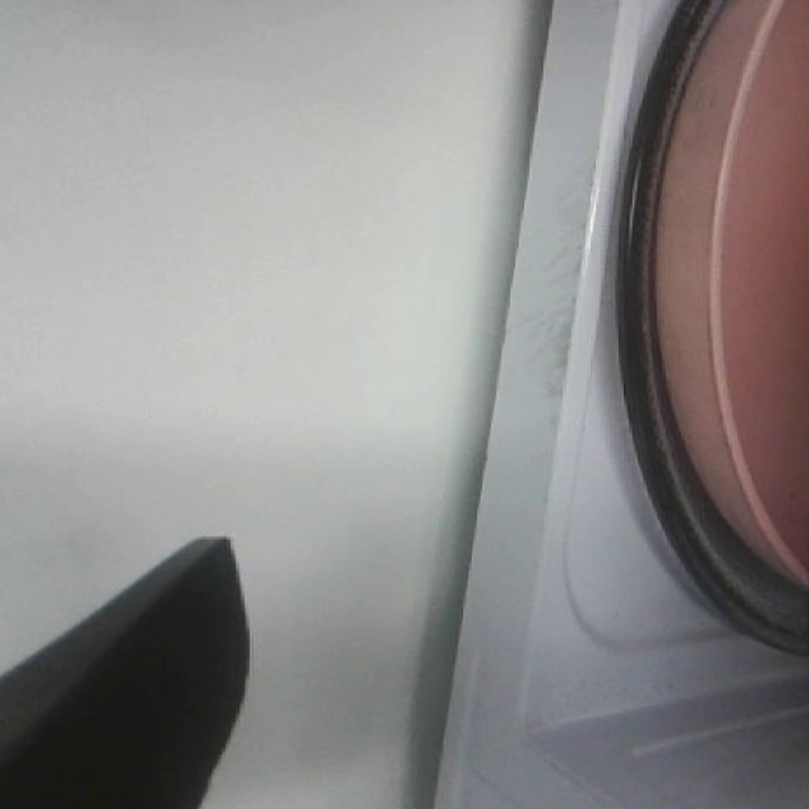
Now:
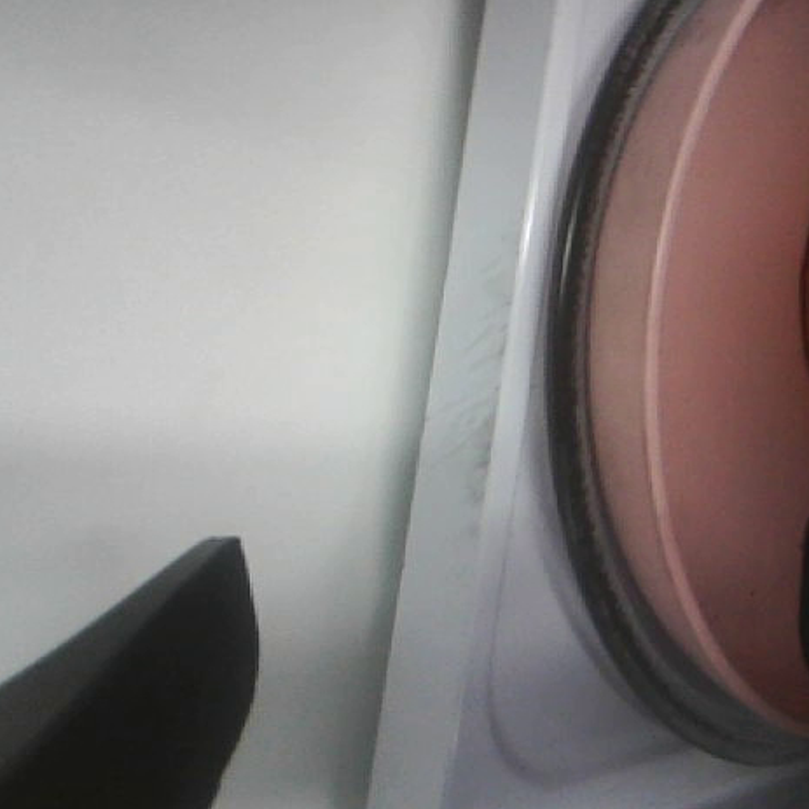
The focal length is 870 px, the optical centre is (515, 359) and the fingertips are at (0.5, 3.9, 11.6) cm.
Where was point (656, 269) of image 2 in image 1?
[718, 193]
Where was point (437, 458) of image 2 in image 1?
[518, 364]
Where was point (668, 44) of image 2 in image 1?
[721, 3]
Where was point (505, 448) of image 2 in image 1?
[580, 351]
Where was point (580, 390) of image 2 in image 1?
[647, 301]
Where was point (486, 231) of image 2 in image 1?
[560, 169]
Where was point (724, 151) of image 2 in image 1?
[769, 101]
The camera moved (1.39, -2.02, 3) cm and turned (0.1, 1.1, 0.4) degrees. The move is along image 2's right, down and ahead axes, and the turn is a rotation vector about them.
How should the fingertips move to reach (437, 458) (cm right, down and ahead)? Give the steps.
In image 1: (518, 364)
Lens distortion: small
Without the rotation = (518, 364) rotated by (-0.1, -1.1, -0.4) degrees = (501, 366)
Disparity in y = 366 - 458 = -92 px
Pixels from centre = 366 - 359 = 7 px
Depth = (focal length * move down - pixels from centre * move ahead) / disparity = (870 * (-2.02) - 7 * 3) / (-92) = (-1757.4 - 21) / (-92) = -1778.4 / (-92) = 19.3 cm
Right of the camera = (x - centre x) * depth / focal length = (437 - 515) * 19.3 / 870 = -1.7 cm
Down from the camera = (y - centre y) * depth / focal length = (458 - 359) * 19.3 / 870 = 2.2 cm
From the fingertips = (right, down, depth) - fingertips = (-1.7, 2.2, 19.3) - (0.5, 3.9, 11.6) = (-2.2, -1.7, 7.7) cm
Would the fingertips close on that exact spot? no
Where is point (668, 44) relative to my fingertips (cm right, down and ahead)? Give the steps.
In image 1: (721, 3)
Lens distortion: small
Without the rotation = (721, 3) rotated by (-0.1, -1.1, -0.4) degrees = (701, 5)
Disparity in y = 5 - 44 = -39 px
Pixels from centre = 5 - 359 = -354 px
Depth = (focal length * move down - pixels from centre * move ahead) / disparity = (870 * (-2.02) - (-354) * 3) / (-39) = (-1757.4 - (-1062)) / (-39) = -695.4 / (-39) = 17.8 cm
Right of the camera = (x - centre x) * depth / focal length = (668 - 515) * 17.8 / 870 = 3.1 cm
Down from the camera = (y - centre y) * depth / focal length = (44 - 359) * 17.8 / 870 = -6.4 cm
From the fingertips = (right, down, depth) - fingertips = (3.1, -6.4, 17.8) - (0.5, 3.9, 11.6) = (2.6, -10.3, 6.2) cm
Would the fingertips close on that exact spot? no
